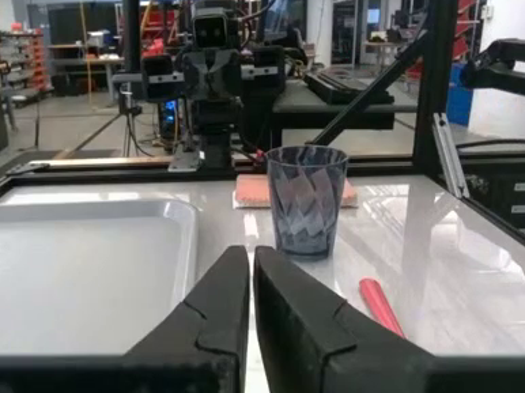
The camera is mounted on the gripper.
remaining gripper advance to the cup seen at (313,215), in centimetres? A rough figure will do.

~34 centimetres

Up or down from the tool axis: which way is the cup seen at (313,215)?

down

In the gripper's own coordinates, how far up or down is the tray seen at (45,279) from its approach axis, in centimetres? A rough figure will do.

down 19 centimetres

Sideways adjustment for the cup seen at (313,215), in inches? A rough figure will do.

right 4 inches

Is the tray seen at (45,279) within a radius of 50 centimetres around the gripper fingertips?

yes

